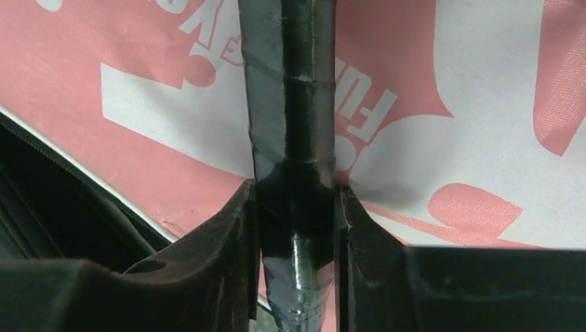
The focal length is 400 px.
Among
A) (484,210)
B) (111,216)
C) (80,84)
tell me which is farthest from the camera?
(111,216)

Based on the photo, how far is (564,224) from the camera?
11.5 cm

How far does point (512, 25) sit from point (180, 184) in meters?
0.125

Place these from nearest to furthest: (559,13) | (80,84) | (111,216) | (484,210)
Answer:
(559,13)
(484,210)
(80,84)
(111,216)

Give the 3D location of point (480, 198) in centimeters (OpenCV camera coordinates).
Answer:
(5.7, 1.0, 12.0)

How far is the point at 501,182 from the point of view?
0.116 metres

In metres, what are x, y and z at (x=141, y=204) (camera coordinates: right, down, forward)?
(-0.063, 0.016, 0.173)

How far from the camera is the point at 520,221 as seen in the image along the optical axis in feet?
0.391

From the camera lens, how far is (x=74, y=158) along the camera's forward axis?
0.173 meters

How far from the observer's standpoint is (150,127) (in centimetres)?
15.0

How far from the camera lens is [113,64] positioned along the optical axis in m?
0.140

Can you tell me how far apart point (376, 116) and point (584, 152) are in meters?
0.059

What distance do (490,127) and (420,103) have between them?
0.021 meters

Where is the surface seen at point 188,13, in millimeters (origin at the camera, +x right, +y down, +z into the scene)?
(-33, -48, 127)

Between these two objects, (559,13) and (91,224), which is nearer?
(559,13)

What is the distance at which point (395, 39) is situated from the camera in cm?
11.5

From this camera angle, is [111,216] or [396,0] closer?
[396,0]

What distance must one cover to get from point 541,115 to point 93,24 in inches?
5.58

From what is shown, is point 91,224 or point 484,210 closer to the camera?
point 484,210

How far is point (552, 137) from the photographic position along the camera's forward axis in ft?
0.356

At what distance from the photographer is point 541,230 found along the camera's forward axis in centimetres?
11.8

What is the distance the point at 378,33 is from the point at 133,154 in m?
0.103

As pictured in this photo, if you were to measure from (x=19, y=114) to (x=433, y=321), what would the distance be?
0.612ft
